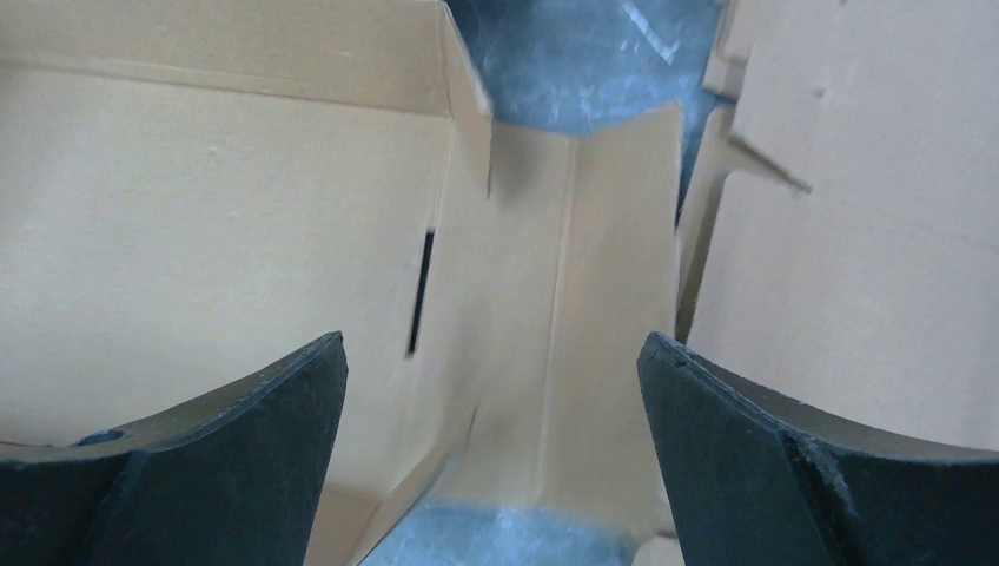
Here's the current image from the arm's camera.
How far to the left or right of where the gripper is pointing is the cardboard at (847, 309) in cm?
right 17.7 centimeters
What distance separates the cardboard at (847, 309) from the camera in cm?
approximately 25.3 centimeters
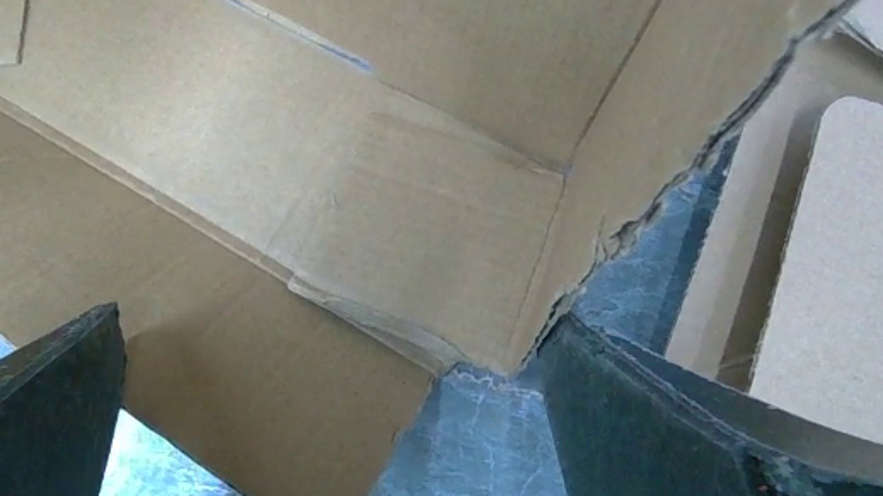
How far to the left or right of where the gripper is pointing is the box at (273, 80) in cm?
left 1.5 centimeters
What distance separates the box at (273, 80) from the camera in cm?
approximately 19.3 centimeters
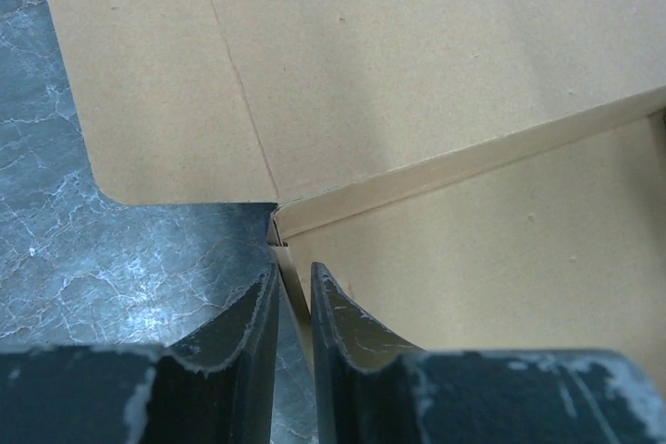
How far to the left or right of where the gripper is pointing is the box at (364, 111) in cm?
right 3.6 centimeters
What distance separates the box at (364, 111) from the camera in cm?
approximately 20.2 centimeters
